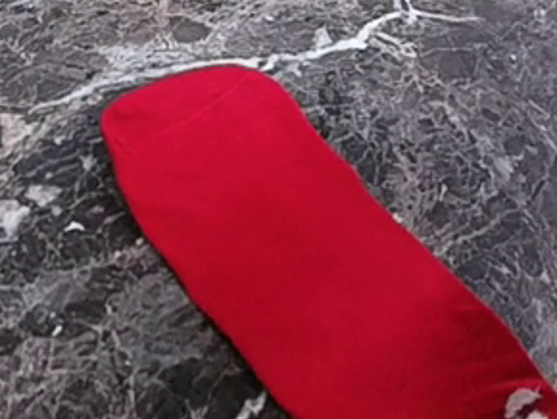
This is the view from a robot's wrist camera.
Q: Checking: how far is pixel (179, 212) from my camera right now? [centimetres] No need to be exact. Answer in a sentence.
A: In this image, the depth of pixel (179, 212) is roughly 21 cm.
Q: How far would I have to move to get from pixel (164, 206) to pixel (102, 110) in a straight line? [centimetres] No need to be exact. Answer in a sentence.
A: The estimated distance from pixel (102, 110) to pixel (164, 206) is 5 cm.
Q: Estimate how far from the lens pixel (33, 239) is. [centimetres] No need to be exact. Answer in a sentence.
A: From where the picture was taken, pixel (33, 239) is about 20 cm away.
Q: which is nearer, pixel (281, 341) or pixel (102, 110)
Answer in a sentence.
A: Out of pixel (281, 341) and pixel (102, 110), closest to the camera is pixel (281, 341).
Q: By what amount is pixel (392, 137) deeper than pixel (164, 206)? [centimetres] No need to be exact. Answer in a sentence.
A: From the camera, pixel (392, 137) is more distant than pixel (164, 206) by 6 cm.
